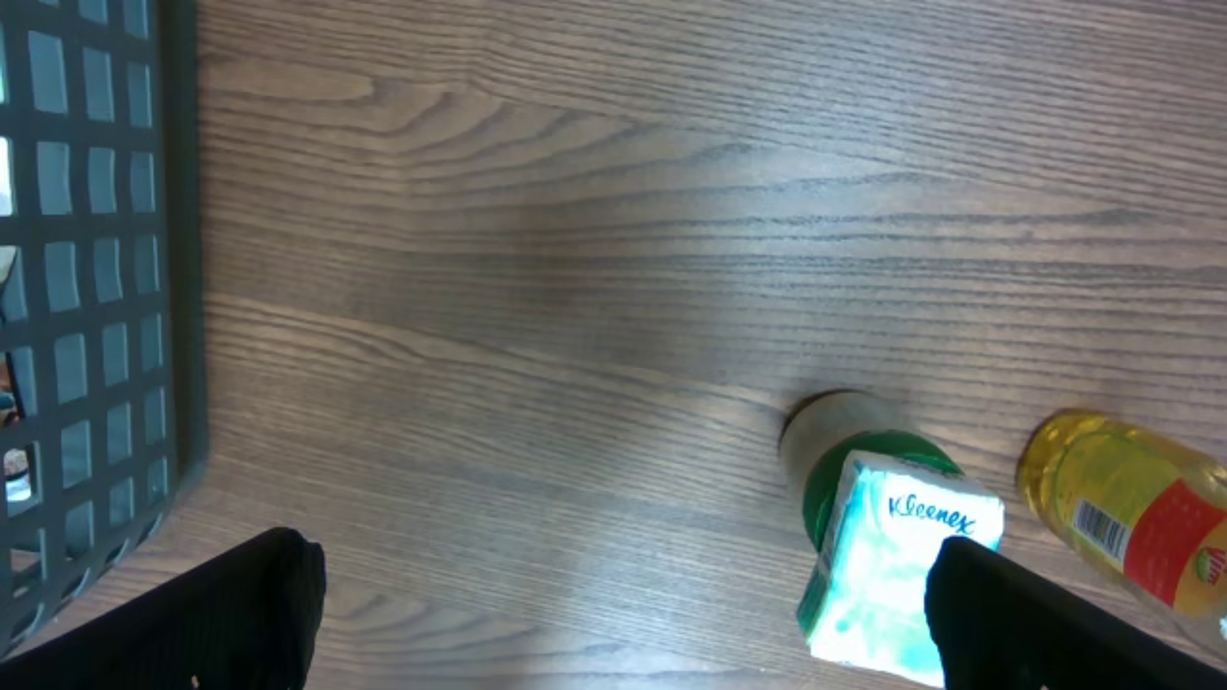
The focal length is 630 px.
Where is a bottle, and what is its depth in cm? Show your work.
Location: (1132, 506)
Edge pixels: (1107, 573), (1190, 449)
Span in pixels = √((1190 − 1107)² + (573 − 449)²) = 149 px
Physical span ≈ 6.0 cm
Distance from the camera = focal length × physical span ÷ span in pixels = 630 × 6.0 ÷ 149 = 25.4 cm
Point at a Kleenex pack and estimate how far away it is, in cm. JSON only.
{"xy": [892, 564], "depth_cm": 21.7}
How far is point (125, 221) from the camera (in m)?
0.263
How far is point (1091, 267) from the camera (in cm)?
29.6
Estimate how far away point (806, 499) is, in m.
0.263
